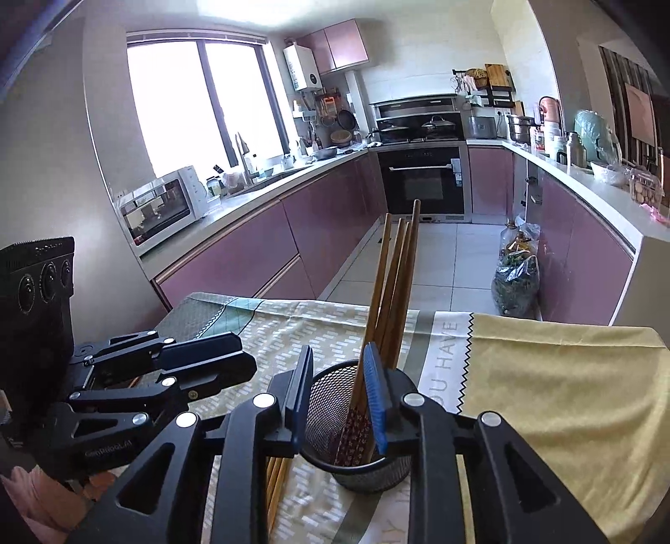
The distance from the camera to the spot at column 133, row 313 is 52.4 centimeters.
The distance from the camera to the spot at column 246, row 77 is 157.9 centimeters.
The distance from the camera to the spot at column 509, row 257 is 111.7 centimeters.
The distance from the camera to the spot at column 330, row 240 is 165.8 centimeters.
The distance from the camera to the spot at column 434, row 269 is 168.4 centimeters.
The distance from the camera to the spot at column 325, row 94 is 219.0 centimeters.
